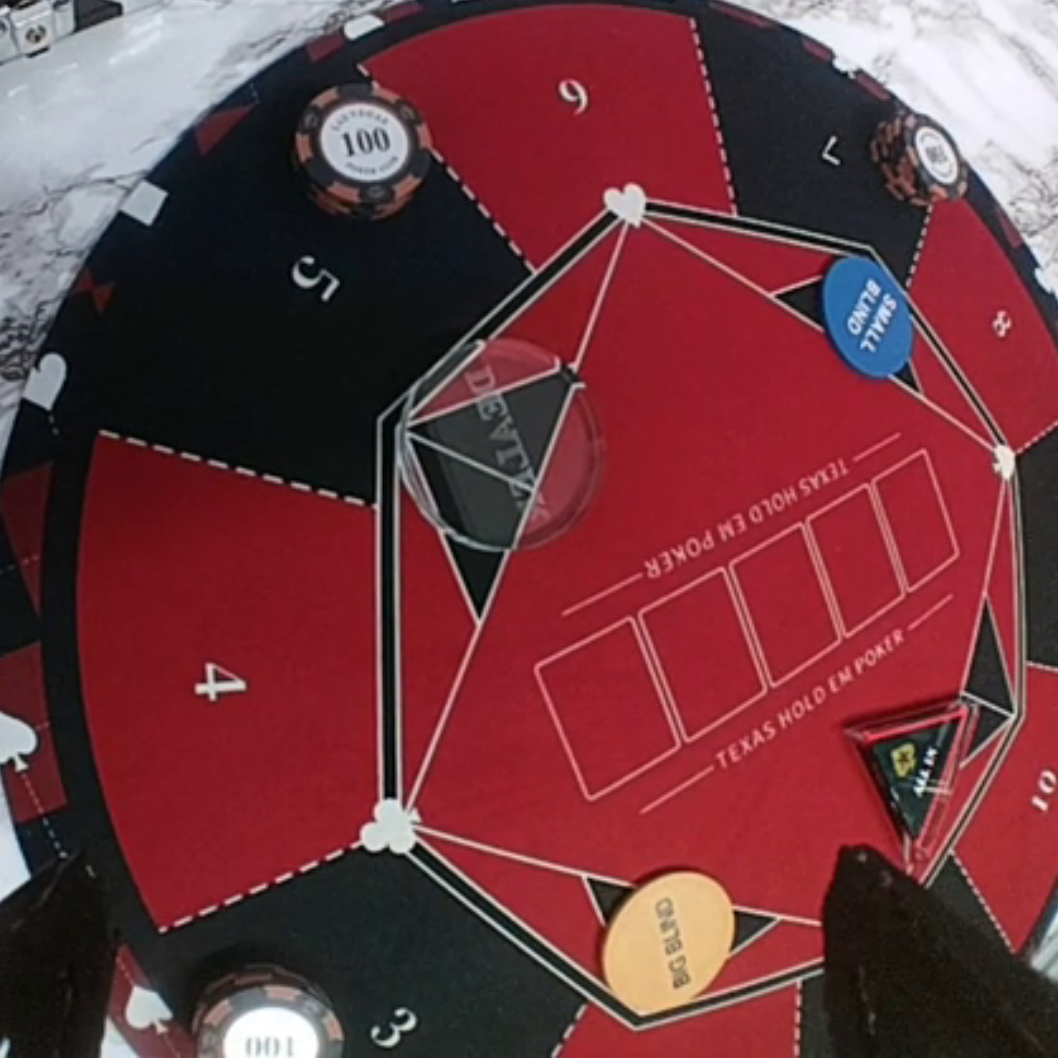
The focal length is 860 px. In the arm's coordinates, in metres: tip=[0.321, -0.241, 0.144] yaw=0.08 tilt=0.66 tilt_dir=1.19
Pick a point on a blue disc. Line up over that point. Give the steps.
Blue disc: at (864, 304)
Spot straight below the gripper: (304, 742)
Error right in the image: about 0.209 m
Error up in the image: about 0.142 m
Image right, in the arm's axes = (cos(yaw), sin(yaw)) = (cos(0.08), sin(0.08)) = (0.997, 0.080)
Image up, in the arm's axes = (-sin(yaw), cos(yaw)) = (-0.080, 0.997)
Move = error right * image right + error up * image up = 0.209 * (0.997, 0.080) + 0.142 * (-0.080, 0.997) = (0.197, 0.158) m
Goal = tip + move = (0.321, -0.241) + (0.197, 0.158) = (0.518, -0.083) m
Distance to move = sqrt(0.197^2 + 0.158^2) = 0.253 m
Lined up before the move (within 0.02 m)? 0.253 >= 0.02, so no
